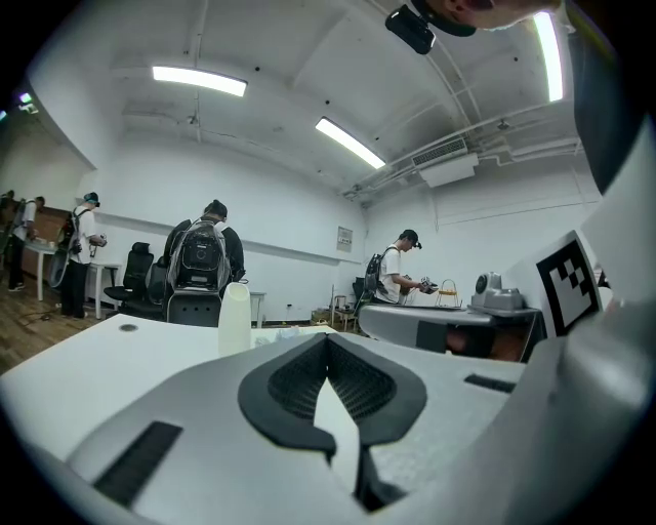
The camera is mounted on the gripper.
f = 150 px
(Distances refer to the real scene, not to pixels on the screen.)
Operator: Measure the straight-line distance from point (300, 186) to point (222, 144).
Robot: 66.7in
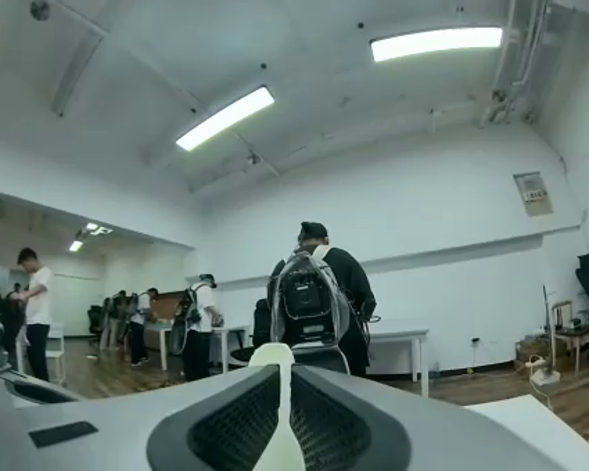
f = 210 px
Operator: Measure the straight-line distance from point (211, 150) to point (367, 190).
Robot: 91.4in
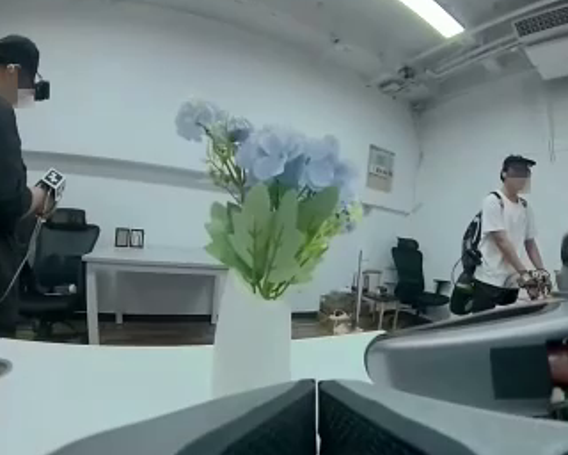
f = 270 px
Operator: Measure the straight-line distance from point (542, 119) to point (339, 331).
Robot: 121.8in
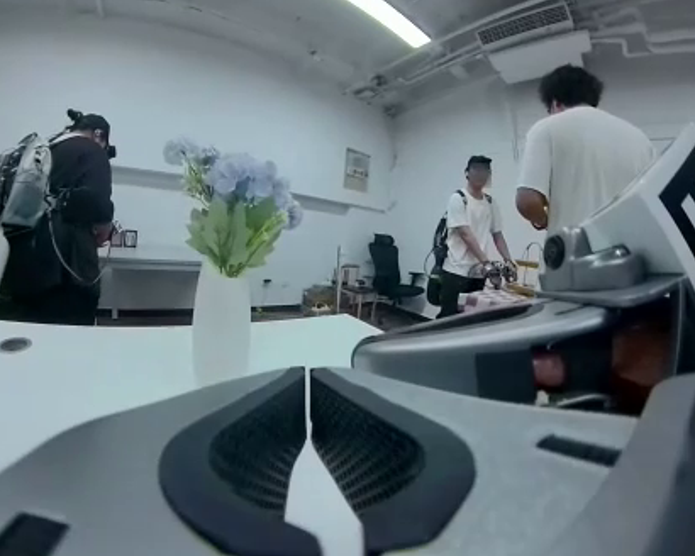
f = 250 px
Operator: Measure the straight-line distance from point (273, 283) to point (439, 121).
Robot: 119.0in
